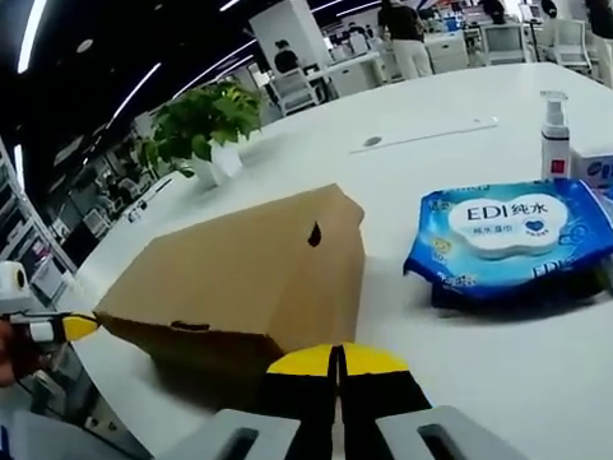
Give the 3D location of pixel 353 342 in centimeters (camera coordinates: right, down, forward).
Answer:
(3.7, 9.2, 20.4)

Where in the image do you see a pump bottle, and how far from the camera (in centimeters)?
(552, 140), 15.5 centimeters

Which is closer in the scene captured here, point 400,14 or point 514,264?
point 514,264

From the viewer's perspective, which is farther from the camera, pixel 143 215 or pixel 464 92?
pixel 143 215

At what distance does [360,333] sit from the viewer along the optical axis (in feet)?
0.695

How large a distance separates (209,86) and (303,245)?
2.264 ft

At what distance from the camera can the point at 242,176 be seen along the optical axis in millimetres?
708

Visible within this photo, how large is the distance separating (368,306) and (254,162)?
63.6 cm

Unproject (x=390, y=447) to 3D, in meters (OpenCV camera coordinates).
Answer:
(0.018, 0.051, 0.045)

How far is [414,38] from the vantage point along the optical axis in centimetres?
193.1

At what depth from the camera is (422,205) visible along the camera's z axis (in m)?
0.238

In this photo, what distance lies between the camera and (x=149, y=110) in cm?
534.4

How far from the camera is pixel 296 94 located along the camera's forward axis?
301.9cm

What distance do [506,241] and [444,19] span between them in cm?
572.6

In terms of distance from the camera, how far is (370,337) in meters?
0.205

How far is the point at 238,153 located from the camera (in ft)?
3.162

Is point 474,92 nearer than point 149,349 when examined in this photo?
No

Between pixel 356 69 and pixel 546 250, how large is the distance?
3137mm
